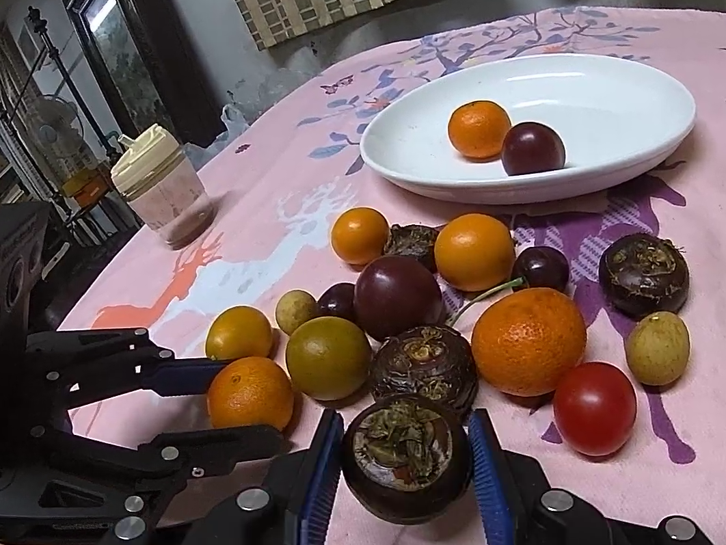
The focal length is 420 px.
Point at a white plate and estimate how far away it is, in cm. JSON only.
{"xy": [618, 115], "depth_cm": 27.2}
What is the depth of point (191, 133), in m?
1.41
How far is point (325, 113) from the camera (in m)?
0.52
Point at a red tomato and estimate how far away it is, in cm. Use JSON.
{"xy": [595, 396], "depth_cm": 12.2}
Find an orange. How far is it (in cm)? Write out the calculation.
Pixel: (527, 338)
Opposite edges: (489, 383), (567, 297)
Span in pixels = √((567 - 489)² + (383 - 297)²) = 116 px
Real span ≈ 4.2 cm
Depth = focal length · real span / span in pixels = 420 · 4.2 / 116 = 15.2 cm
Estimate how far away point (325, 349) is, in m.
0.17
